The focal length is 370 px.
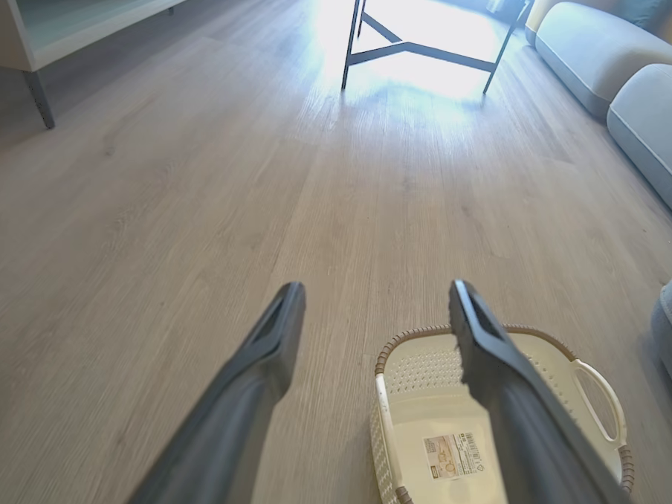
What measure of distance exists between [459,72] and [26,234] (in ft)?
5.712

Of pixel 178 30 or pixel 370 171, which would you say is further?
pixel 178 30

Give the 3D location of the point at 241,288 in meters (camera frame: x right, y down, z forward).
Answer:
(-0.168, 0.064, 0.682)

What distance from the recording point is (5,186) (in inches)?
30.94

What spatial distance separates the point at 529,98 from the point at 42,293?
1878 mm

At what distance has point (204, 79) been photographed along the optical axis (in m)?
1.217

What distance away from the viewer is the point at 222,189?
0.860 meters

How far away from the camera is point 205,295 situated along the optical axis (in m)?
0.663

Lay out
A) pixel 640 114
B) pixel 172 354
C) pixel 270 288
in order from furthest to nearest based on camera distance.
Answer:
pixel 640 114
pixel 270 288
pixel 172 354

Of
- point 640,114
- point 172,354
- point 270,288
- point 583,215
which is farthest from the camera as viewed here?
point 640,114

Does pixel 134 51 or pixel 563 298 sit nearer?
pixel 563 298

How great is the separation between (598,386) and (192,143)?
992 millimetres

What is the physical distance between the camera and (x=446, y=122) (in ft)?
4.215

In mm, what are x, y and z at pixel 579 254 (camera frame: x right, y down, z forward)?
(632, 7, 869)

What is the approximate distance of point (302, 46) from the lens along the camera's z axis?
1.564 meters

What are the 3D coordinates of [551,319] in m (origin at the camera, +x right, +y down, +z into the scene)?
(0.449, 0.142, 0.709)

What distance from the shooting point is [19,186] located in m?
0.790

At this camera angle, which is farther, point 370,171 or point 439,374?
point 370,171

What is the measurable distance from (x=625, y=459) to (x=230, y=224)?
29.46 inches

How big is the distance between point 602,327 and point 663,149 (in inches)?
34.50

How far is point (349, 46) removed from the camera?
1.233 m

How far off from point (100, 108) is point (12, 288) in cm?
58.8

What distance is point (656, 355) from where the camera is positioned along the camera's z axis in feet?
2.195
